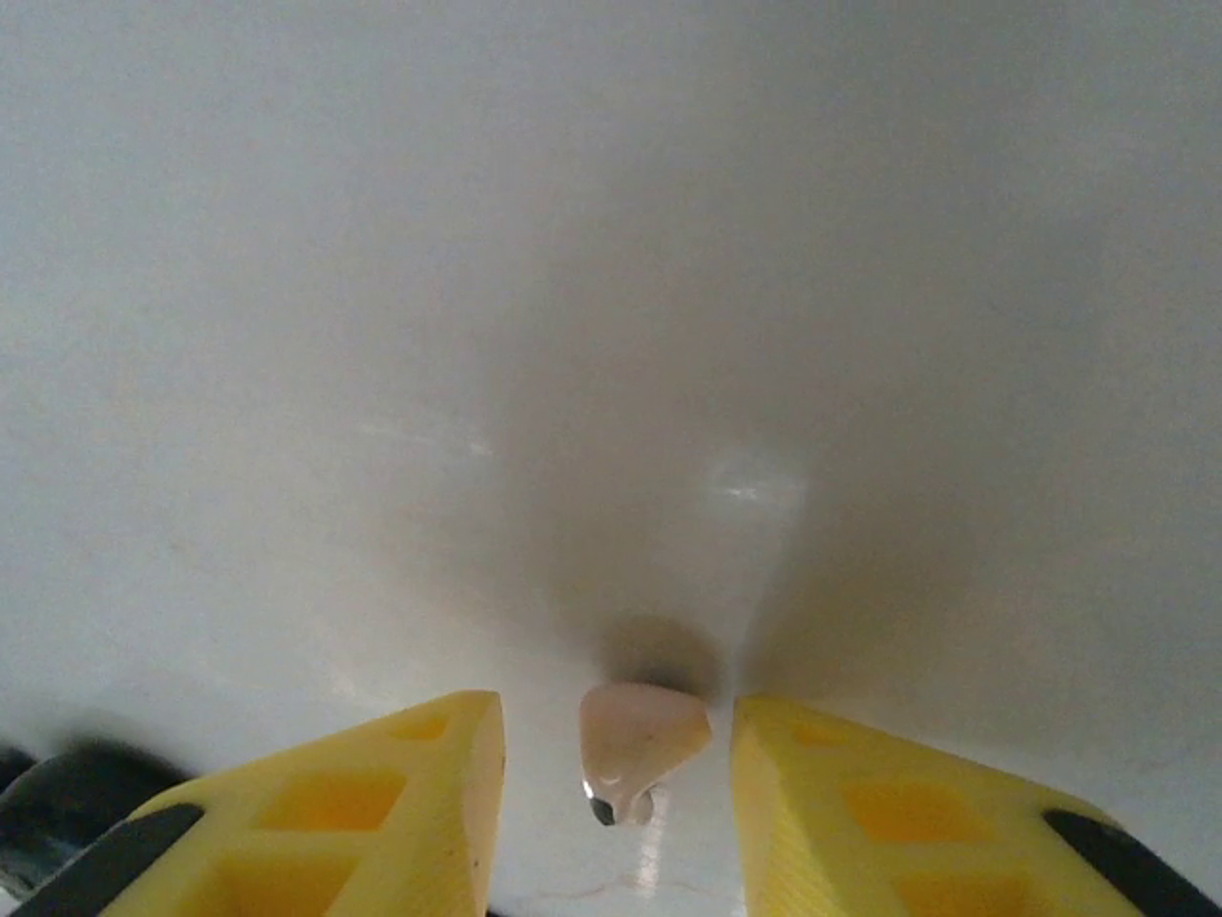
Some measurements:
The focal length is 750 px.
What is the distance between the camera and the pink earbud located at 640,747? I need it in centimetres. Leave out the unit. 8.9
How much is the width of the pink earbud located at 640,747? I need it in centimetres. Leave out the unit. 1.5
